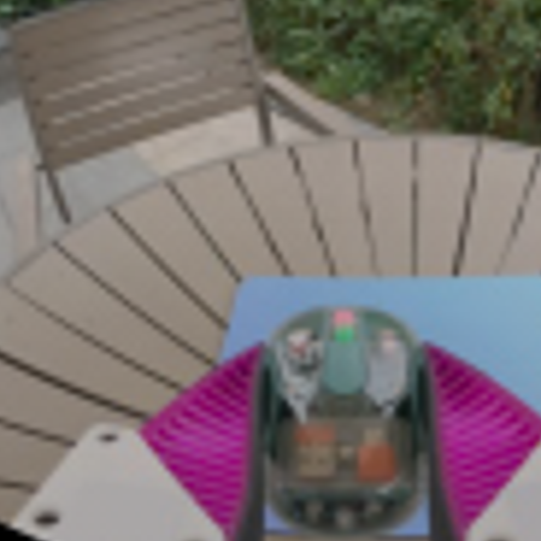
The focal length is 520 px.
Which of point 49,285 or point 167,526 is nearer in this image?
point 167,526

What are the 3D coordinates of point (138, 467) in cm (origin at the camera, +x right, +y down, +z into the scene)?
(-2.8, 4.1, 9.7)

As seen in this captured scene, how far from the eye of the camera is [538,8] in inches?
56.49

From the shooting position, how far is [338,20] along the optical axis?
6.804ft

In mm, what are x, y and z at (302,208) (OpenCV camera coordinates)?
(31, -60, 499)

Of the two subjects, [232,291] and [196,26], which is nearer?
[232,291]

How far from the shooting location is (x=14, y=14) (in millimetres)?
2638

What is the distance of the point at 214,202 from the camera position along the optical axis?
52.1cm

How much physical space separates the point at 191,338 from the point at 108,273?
11.6 centimetres

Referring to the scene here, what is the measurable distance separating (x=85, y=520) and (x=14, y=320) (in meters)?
0.400

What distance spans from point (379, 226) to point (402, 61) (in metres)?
1.753

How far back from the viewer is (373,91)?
2.104m

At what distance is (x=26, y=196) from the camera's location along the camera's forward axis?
2.643 ft

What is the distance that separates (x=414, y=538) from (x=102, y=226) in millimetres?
404

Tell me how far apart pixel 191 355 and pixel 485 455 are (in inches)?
12.25

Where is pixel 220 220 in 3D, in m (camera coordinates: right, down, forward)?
(-0.049, -0.047, 0.500)

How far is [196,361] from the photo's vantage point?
1.268 feet

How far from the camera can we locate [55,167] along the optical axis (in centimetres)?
90.7

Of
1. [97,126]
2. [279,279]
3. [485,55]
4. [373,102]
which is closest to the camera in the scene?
[279,279]

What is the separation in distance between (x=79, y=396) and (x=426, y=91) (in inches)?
73.71

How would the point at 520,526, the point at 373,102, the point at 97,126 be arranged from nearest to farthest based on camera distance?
the point at 520,526, the point at 97,126, the point at 373,102

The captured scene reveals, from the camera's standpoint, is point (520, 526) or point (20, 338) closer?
point (520, 526)

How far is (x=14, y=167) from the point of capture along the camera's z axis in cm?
208.6
